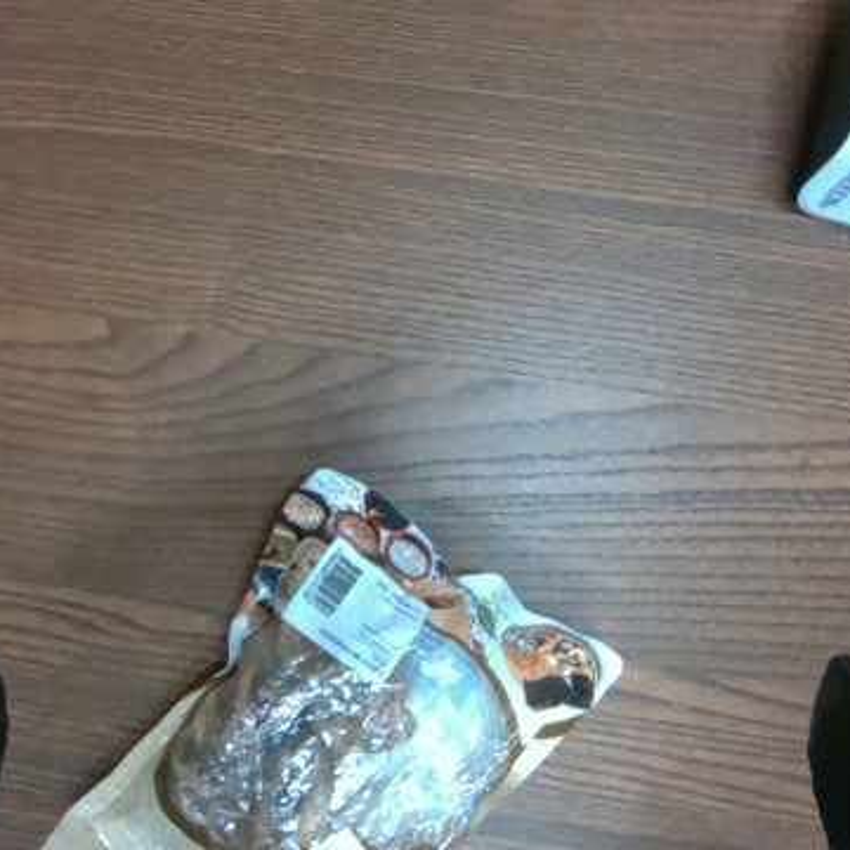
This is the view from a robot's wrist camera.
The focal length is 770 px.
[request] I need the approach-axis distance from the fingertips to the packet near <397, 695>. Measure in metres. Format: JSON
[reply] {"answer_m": 0.158}
